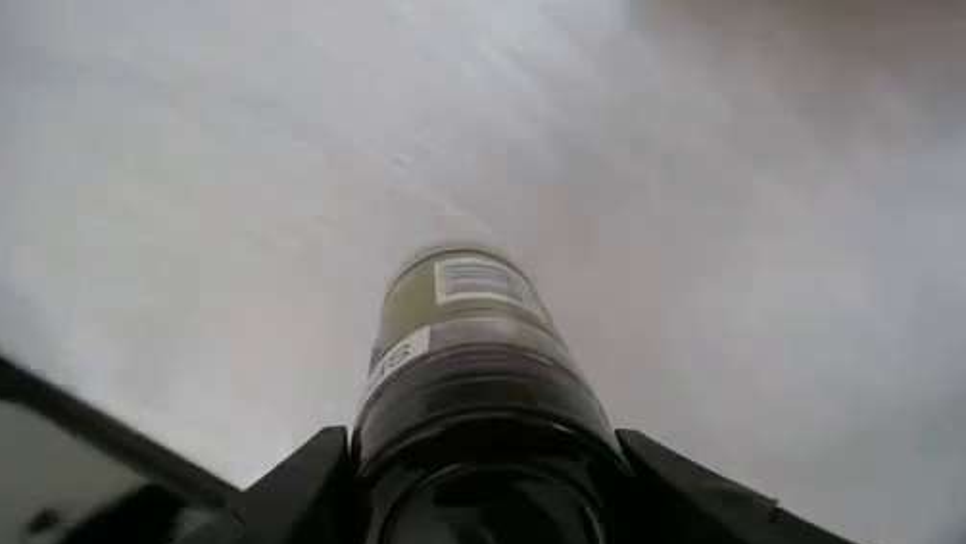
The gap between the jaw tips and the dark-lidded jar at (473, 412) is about 0.03 m.
